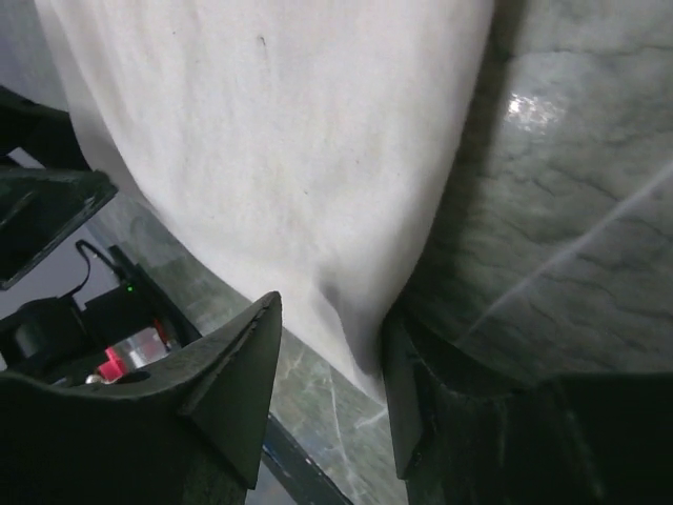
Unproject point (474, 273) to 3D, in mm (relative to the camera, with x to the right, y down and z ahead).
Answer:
(36, 6, 115)

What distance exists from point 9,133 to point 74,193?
0.323ft

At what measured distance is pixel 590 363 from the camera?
0.100m

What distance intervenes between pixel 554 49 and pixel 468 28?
0.055 ft

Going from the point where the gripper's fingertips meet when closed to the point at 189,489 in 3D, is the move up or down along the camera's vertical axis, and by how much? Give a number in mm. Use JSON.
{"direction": "down", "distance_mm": 22}

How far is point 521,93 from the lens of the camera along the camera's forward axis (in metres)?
0.085

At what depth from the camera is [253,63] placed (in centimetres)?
12.6

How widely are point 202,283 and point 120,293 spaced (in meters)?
0.228

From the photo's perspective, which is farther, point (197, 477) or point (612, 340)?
point (612, 340)

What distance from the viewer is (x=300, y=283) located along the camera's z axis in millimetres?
164

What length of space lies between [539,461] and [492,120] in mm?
77

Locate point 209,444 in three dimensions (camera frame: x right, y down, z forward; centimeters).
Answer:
(-2.3, 3.3, 7.1)

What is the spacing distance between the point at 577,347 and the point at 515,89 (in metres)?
0.063

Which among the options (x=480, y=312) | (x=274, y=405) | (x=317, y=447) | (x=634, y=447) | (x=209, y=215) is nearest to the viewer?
(x=634, y=447)

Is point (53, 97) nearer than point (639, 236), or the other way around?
point (639, 236)

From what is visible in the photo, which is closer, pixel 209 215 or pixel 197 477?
pixel 197 477

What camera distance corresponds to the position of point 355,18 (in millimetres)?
94

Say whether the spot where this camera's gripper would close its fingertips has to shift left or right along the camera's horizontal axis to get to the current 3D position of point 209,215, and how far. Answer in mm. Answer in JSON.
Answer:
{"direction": "left", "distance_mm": 56}

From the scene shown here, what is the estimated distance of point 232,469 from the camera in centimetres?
8.5

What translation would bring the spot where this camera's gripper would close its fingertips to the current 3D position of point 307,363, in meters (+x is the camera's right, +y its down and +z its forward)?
(-0.016, 0.046, 0.085)

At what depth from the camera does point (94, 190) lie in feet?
0.668

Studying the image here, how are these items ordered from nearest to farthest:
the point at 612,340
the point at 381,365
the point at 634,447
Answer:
1. the point at 634,447
2. the point at 612,340
3. the point at 381,365

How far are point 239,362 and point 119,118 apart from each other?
0.175 metres

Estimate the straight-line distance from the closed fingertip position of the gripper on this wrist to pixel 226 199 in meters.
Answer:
0.064

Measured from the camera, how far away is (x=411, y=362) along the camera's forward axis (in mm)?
85

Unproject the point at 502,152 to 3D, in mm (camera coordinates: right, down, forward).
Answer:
(36, -22, 93)

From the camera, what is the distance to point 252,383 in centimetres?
9.7
